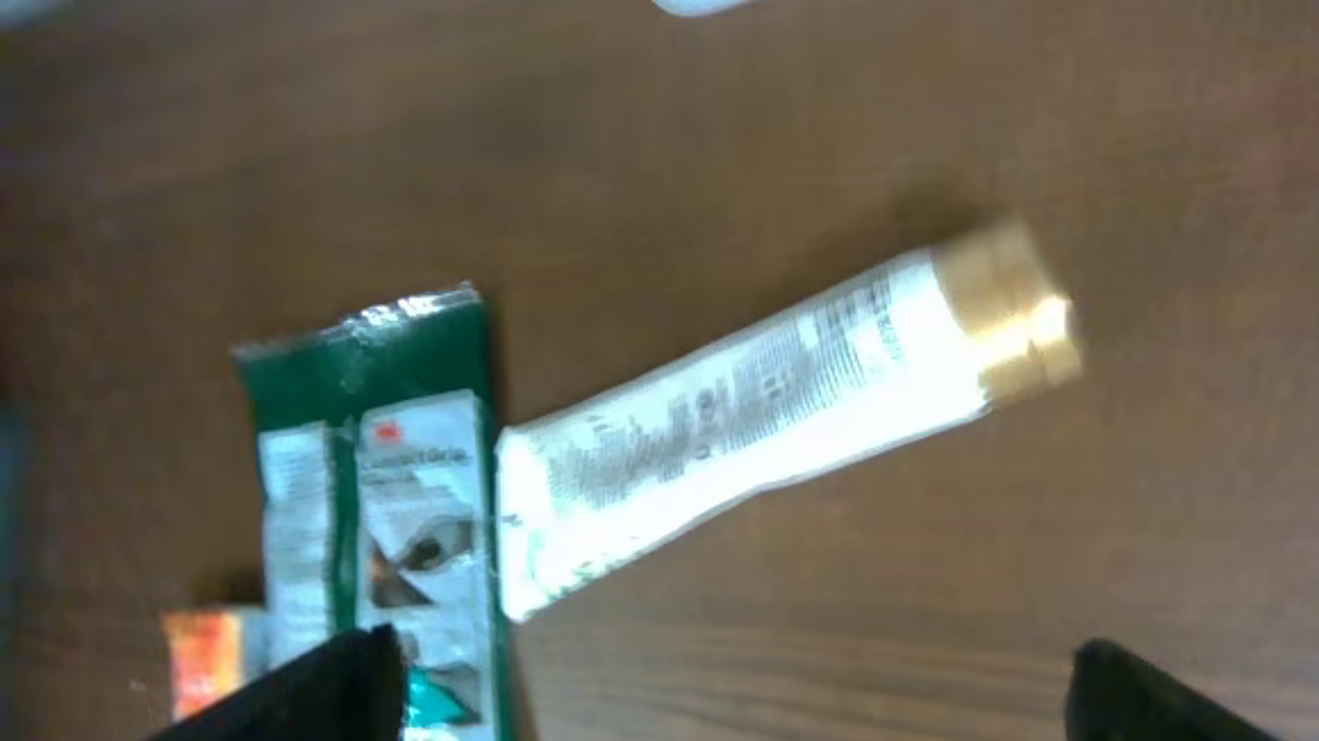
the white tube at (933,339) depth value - 0.21 m
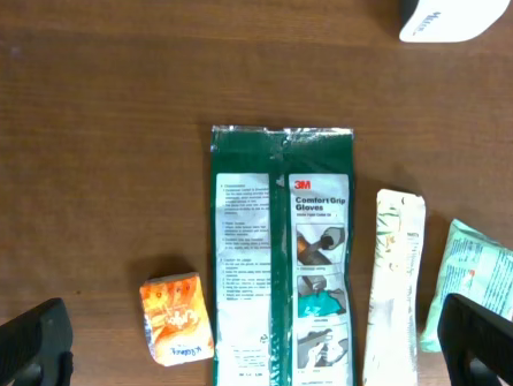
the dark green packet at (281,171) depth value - 0.36 m
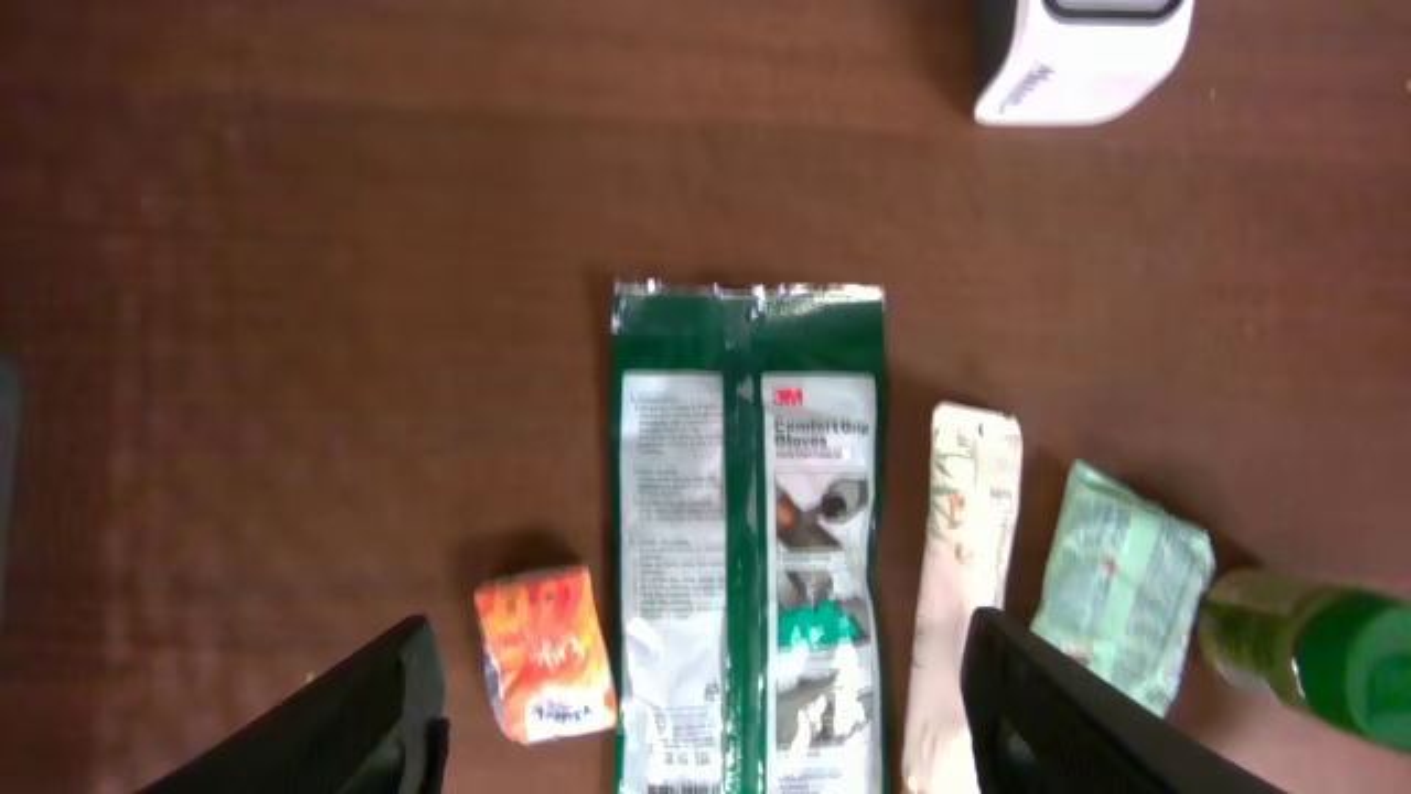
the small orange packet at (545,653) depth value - 0.33 m
